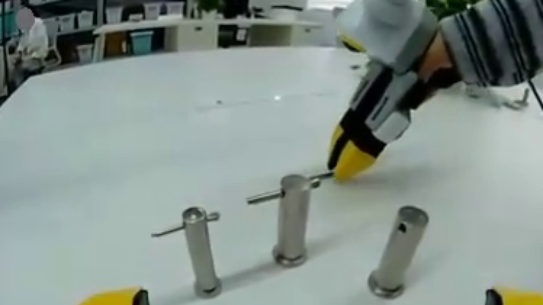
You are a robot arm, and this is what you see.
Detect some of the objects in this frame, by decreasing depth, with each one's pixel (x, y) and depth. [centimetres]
white storage bin: [113, 15]; 371.0 cm
white storage bin: [66, 23]; 330.9 cm
metal cylinder post: [289, 250]; 20.8 cm
metal cylinder post: [408, 227]; 16.9 cm
metal cylinder post: [193, 220]; 15.1 cm

